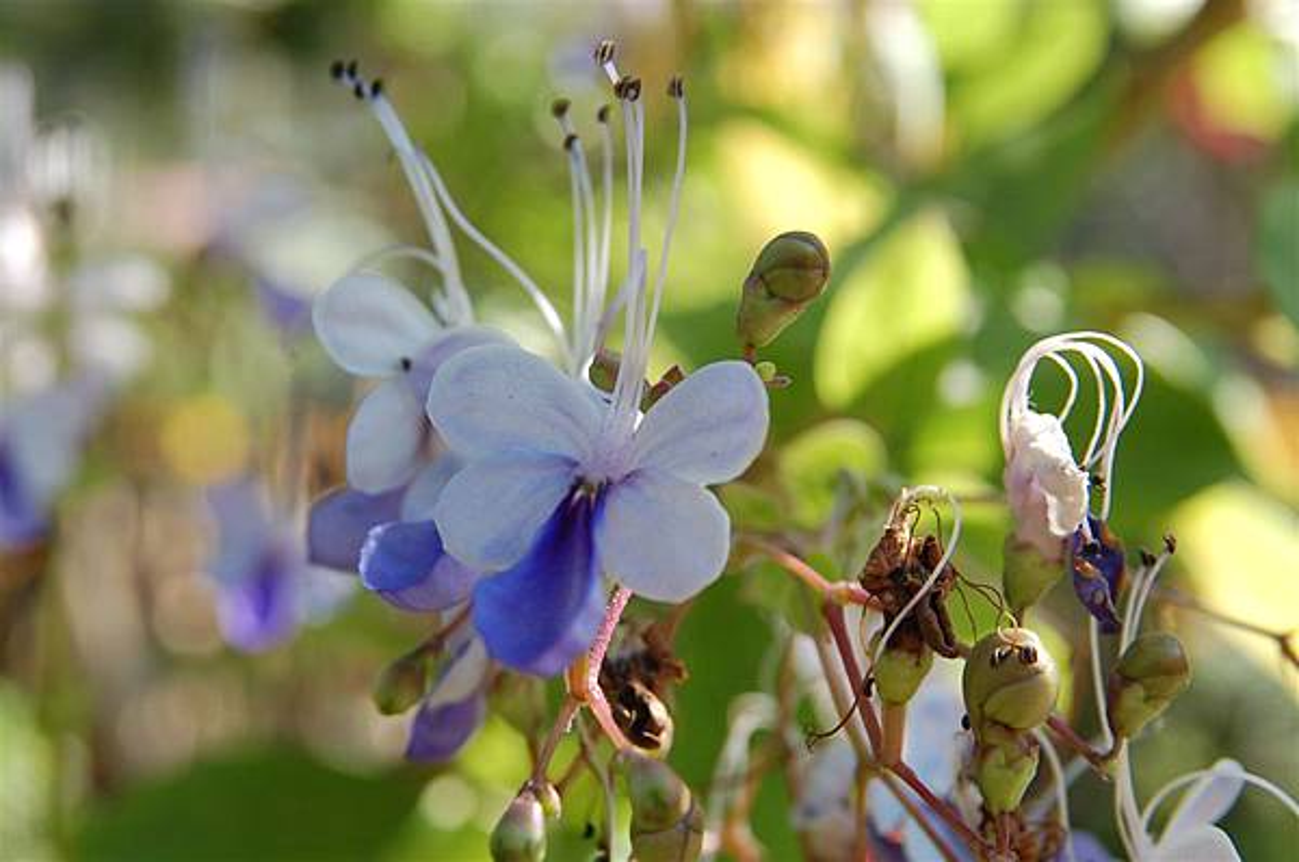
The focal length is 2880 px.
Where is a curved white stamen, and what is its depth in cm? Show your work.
Location: (421, 193)
Edge pixels: (356, 81), (470, 312)
Apparent span = √((470 − 356)² + (312 − 81)²) = 258 px
Real span ≈ 2.3 cm
Depth = focal length × real span / apparent span = 2880 × 2.3 / 258 = 25.7 cm
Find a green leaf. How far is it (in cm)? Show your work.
Location: (893, 308)
Edge pixels: (821, 397), (953, 234)
Apparent span = √((953 − 821)² + (397 − 234)²) = 210 px
Real span ≈ 2.3 cm
Depth = focal length × real span / apparent span = 2880 × 2.3 / 210 = 31.5 cm
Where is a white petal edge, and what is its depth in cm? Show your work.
Location: (512, 406)
Edge pixels: (429, 388), (600, 423)
Apparent span = √((600 − 429)² + (423 − 388)²) = 175 px
Real span ≈ 1.3 cm
Depth = focal length × real span / apparent span = 2880 × 1.3 / 175 = 21.4 cm
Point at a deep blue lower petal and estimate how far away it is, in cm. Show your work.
Location: (544, 596)
Edge pixels: (514, 668), (589, 499)
Apparent span = √((589 − 514)² + (668 − 499)²) = 185 px
Real span ≈ 1.4 cm
Depth = focal length × real span / apparent span = 2880 × 1.4 / 185 = 21.8 cm
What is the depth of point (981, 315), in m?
0.322
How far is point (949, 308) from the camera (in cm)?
31.2
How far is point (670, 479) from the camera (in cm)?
21.9
